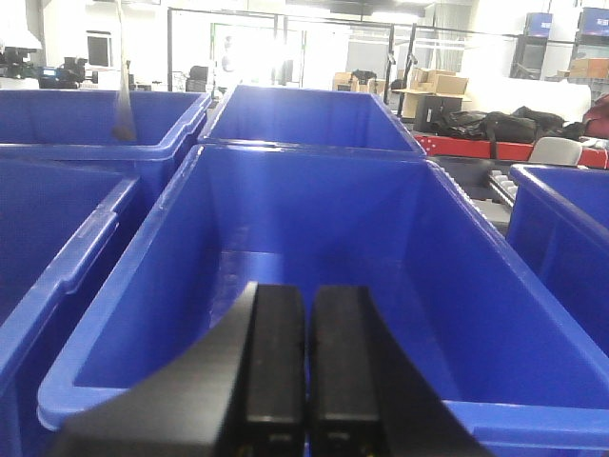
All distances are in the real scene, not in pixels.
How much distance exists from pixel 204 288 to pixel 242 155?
0.636 feet

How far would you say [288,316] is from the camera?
0.10m

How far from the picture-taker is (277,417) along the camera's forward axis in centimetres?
7.6

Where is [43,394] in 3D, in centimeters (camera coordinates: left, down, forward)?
(13.5, 10.1, 25.5)

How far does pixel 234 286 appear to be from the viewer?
2.118 feet

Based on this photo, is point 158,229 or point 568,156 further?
point 568,156

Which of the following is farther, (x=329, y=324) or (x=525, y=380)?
(x=525, y=380)

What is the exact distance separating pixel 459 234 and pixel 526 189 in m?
0.17

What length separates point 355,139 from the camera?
1.11 meters

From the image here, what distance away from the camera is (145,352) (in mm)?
391

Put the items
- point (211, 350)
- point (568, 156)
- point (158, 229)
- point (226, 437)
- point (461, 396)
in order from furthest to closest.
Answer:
point (568, 156)
point (461, 396)
point (158, 229)
point (211, 350)
point (226, 437)

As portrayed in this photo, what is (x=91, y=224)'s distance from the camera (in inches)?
17.26

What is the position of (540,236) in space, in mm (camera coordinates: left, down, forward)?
(-319, 38, 607)

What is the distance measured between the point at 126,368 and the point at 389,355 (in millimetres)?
308

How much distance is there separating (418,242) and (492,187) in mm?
588

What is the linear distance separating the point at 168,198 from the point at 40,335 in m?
0.20

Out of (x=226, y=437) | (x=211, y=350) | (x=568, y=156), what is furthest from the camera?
(x=568, y=156)

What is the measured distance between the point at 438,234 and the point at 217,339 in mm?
548

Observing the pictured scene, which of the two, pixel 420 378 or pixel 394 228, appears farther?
pixel 394 228

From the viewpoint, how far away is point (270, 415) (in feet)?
0.25

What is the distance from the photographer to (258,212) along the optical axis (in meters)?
0.70

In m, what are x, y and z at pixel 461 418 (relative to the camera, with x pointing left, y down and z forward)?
(-0.094, 0.117, 0.261)

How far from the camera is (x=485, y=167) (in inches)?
46.91
